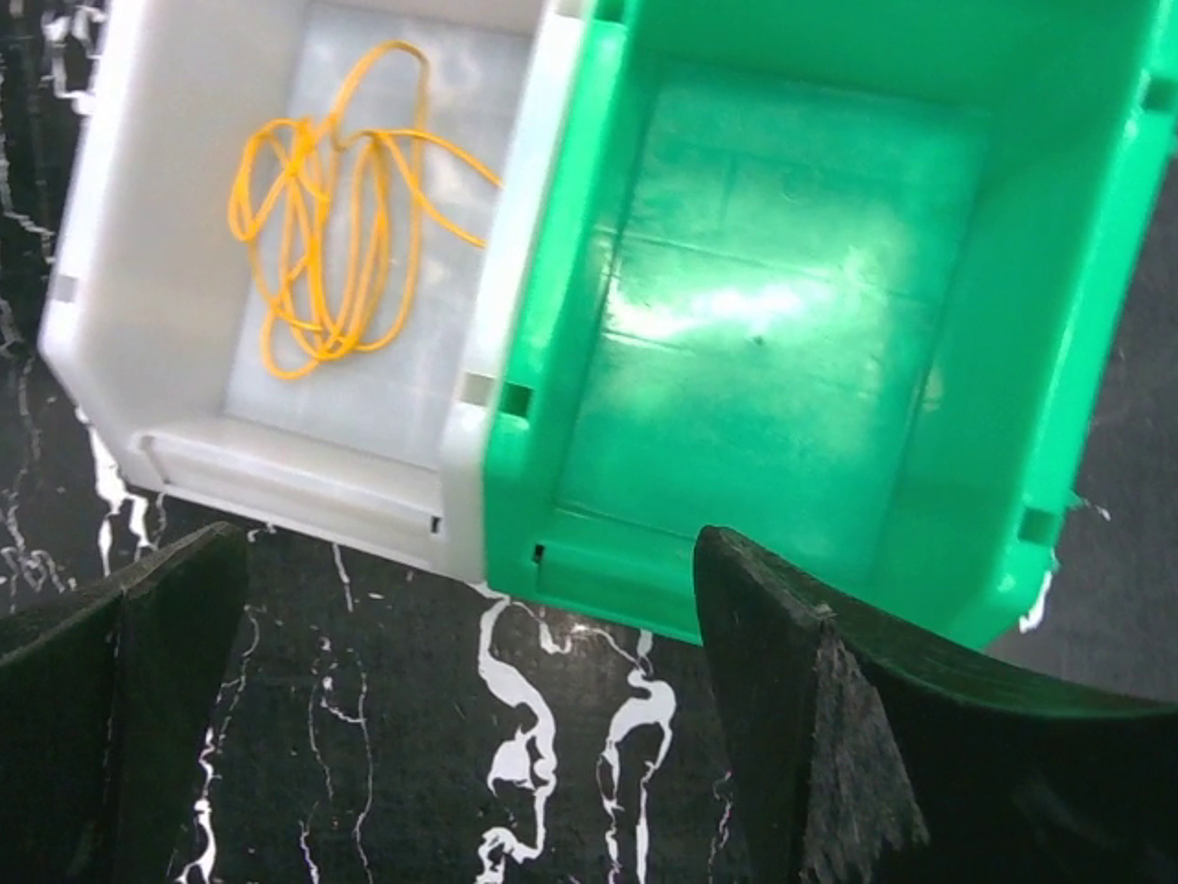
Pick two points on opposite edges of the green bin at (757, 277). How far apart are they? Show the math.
Physical size ~ 11.9 cm
Opposite edges: (543, 221), (1103, 358)
Size in pixels = sqrt((1103 - 543)**2 + (358 - 221)**2) = 577 px
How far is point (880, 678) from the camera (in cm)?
7.7
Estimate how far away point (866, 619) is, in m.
0.095
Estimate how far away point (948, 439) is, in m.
0.206
